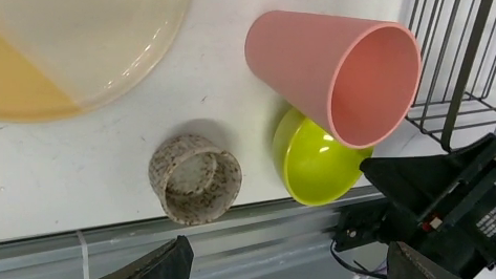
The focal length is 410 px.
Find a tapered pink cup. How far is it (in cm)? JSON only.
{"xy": [358, 88], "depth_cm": 33.4}
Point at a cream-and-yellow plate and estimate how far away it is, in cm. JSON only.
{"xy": [72, 22], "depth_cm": 25.8}
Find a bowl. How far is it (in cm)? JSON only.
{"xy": [318, 169], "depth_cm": 43.0}
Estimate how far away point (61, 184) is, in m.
0.31
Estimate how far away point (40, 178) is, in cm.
29.7
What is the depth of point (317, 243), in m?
0.54
